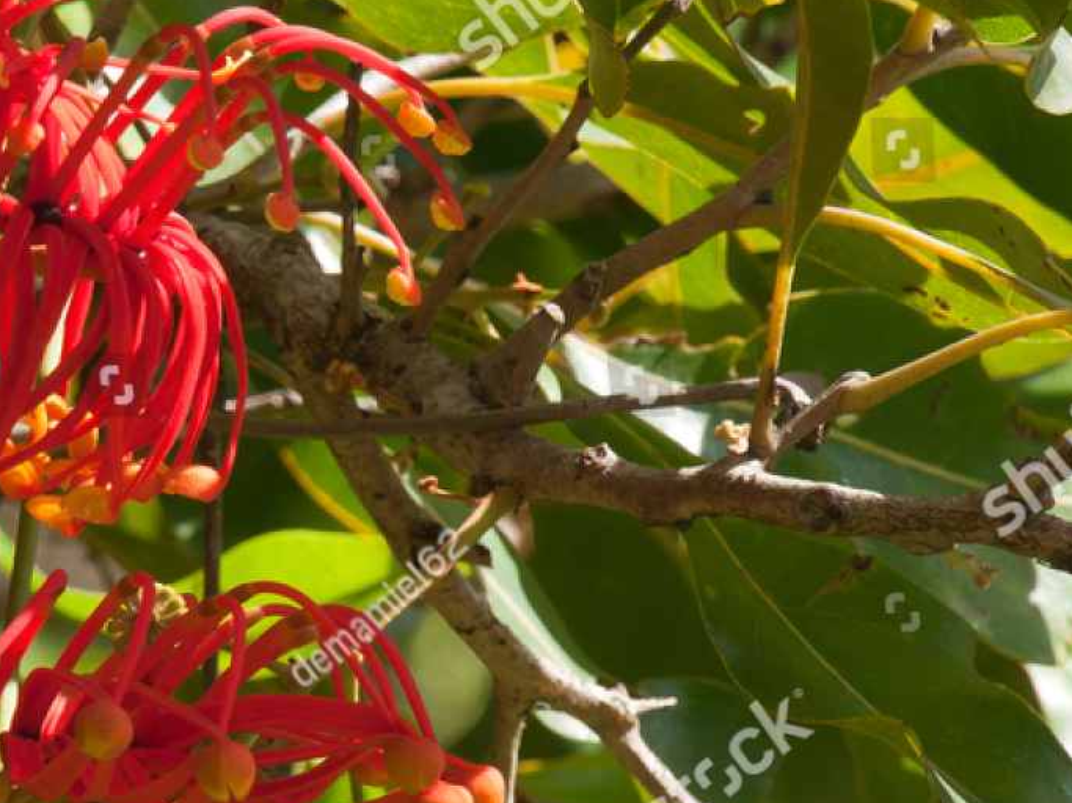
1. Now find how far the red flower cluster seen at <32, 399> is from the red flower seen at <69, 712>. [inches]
2.1 in
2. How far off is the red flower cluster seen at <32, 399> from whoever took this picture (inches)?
16.7 in
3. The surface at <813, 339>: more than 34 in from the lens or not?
no
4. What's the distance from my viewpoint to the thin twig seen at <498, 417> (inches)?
17.9 in
